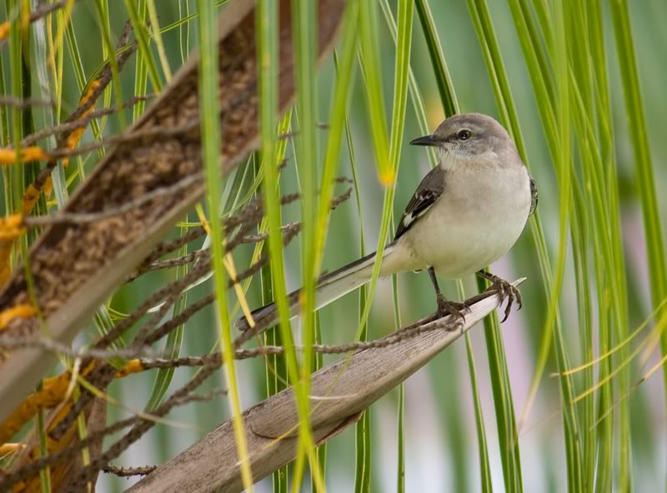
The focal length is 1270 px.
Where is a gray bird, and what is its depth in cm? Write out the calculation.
Pixel: (448, 218)
Edge pixels: (238, 328), (519, 158)
Span in the image = √((519 − 238)² + (328 − 158)²) = 328 px
True span ≈ 16.5 cm
Depth = focal length × true span / span in the image = 1270 × 16.5 / 328 = 63.9 cm
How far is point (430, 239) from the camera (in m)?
0.648
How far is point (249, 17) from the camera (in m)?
0.310
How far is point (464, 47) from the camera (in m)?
0.499
